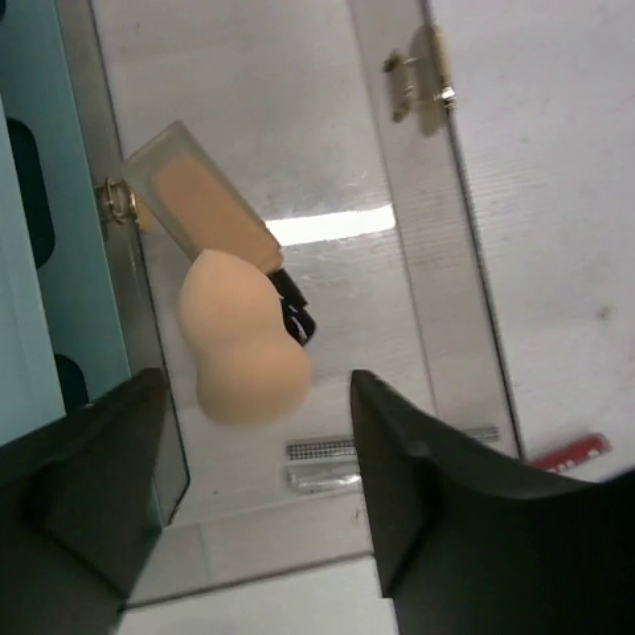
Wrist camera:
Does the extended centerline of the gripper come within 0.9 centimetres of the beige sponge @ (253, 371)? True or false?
false
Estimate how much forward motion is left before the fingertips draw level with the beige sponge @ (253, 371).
0.6 inches
